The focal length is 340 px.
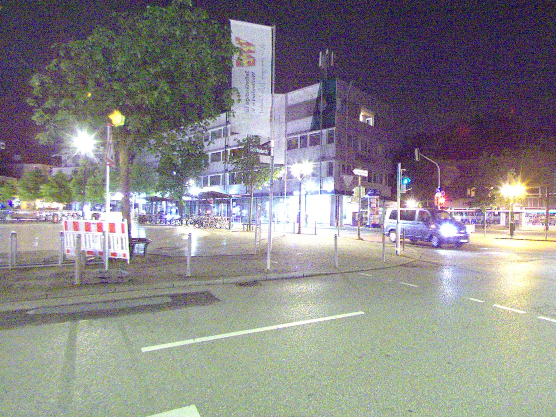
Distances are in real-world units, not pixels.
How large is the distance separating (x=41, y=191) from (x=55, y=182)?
9.22 ft

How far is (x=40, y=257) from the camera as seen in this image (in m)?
9.12

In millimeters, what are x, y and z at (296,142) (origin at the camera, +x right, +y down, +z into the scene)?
(2338, -7735, 42038)

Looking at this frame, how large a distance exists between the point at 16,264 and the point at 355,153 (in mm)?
36707

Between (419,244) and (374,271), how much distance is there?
9.08 meters

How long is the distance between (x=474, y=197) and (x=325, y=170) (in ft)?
75.1

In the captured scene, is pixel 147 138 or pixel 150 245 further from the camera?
pixel 150 245

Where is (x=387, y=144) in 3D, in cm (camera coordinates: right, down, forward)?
(1535, -854, 4675)

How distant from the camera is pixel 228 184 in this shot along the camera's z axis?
51.3 metres

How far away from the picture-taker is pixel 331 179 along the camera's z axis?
3785 centimetres

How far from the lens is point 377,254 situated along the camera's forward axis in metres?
11.7

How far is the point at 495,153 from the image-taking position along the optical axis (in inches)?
1940

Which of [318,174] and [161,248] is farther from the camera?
[318,174]

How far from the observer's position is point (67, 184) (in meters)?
64.1

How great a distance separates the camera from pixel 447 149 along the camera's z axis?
226 ft

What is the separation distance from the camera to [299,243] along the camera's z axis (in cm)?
1430

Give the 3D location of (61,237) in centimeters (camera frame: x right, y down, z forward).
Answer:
(-528, 70, 874)

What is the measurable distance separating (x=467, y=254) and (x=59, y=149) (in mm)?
13652

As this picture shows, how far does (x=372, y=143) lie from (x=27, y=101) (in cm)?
4144

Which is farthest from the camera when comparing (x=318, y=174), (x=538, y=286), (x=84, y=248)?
(x=318, y=174)

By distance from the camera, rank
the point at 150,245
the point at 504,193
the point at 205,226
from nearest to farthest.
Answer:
1. the point at 150,245
2. the point at 205,226
3. the point at 504,193

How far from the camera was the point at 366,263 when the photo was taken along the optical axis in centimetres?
981

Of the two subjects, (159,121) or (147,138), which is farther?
(147,138)
